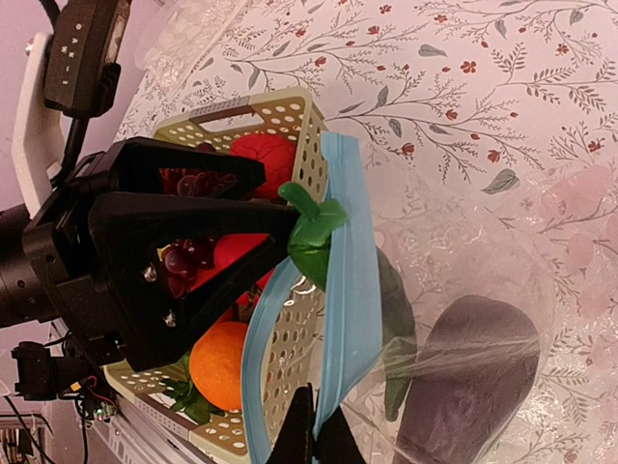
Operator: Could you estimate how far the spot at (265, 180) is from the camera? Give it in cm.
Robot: 19.3 cm.
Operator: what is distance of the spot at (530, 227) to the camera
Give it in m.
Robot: It's roughly 0.218 m from the lens.
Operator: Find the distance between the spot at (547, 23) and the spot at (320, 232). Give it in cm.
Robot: Approximately 35.1 cm.
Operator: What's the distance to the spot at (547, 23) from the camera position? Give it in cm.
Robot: 23.6 cm from the camera.
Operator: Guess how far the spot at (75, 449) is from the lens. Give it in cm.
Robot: 42.3 cm or so.
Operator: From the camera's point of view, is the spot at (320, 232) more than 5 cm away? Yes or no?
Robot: Yes
